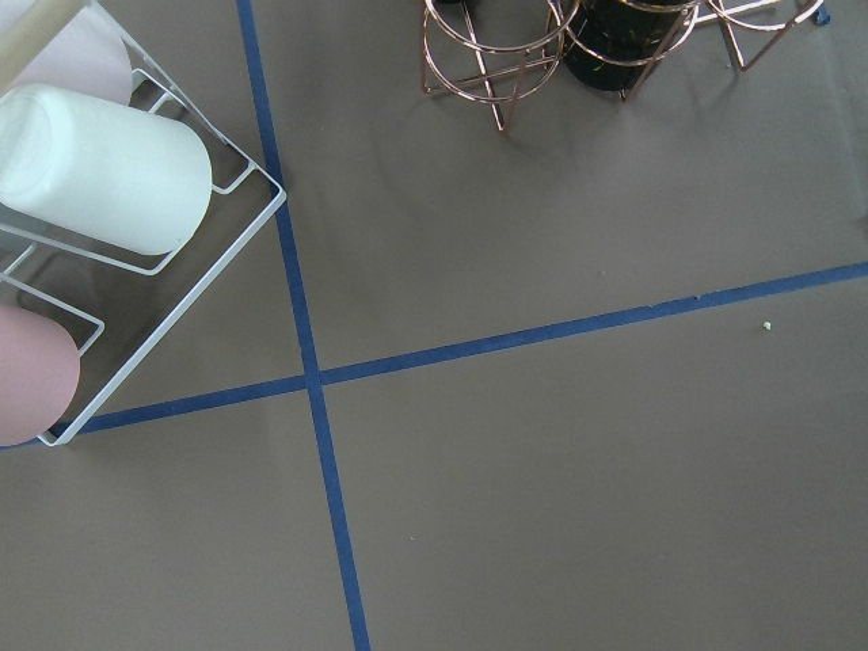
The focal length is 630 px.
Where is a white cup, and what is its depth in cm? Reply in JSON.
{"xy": [113, 172], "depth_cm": 28.9}
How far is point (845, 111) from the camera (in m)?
0.44
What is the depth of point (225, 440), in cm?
41.9
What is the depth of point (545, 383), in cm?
42.4
